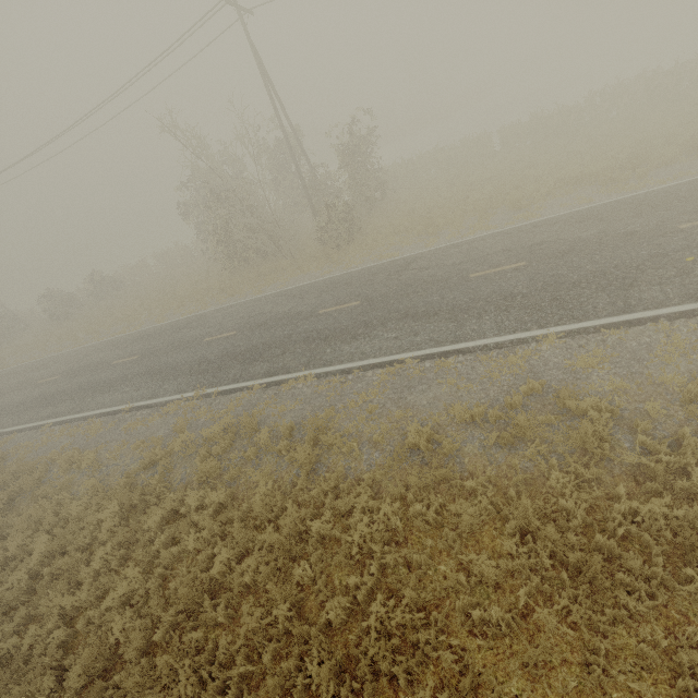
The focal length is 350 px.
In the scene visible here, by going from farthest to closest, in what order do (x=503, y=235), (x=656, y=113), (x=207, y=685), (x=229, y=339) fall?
1. (x=656, y=113)
2. (x=229, y=339)
3. (x=503, y=235)
4. (x=207, y=685)

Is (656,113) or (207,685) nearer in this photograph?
(207,685)

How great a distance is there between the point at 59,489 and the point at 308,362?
8.85 metres

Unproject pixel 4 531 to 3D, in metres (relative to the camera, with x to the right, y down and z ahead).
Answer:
(-10.34, 5.49, 10.49)

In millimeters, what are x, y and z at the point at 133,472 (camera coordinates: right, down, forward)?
(-6456, 3710, 10461)

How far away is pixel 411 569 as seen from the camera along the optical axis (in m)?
6.04

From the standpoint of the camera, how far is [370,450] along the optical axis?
812 centimetres

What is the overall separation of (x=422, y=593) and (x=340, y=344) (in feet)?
25.1

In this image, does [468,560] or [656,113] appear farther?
[656,113]

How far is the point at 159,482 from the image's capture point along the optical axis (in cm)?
966

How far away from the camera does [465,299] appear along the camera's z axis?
11172mm

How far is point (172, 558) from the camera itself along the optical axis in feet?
25.5

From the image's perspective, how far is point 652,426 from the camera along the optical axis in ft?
20.8

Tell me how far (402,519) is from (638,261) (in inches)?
372

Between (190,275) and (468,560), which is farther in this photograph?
(190,275)

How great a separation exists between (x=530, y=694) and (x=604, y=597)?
1.66 metres

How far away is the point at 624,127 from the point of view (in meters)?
19.2

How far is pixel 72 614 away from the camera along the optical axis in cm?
737

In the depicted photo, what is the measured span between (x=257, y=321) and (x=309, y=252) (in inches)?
294

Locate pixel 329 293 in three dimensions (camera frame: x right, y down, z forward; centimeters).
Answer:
(-83, -240, 1518)

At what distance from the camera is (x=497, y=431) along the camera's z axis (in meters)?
7.35

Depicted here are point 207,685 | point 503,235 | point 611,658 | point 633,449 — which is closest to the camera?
point 611,658
